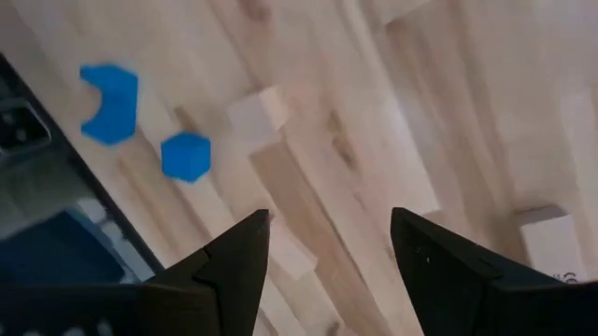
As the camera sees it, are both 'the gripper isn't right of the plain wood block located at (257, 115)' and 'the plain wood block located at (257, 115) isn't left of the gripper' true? no
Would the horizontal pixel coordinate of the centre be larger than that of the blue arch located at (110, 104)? yes
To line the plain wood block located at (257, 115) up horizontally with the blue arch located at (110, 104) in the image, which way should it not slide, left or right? right
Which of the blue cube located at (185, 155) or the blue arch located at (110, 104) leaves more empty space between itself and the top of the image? the blue cube
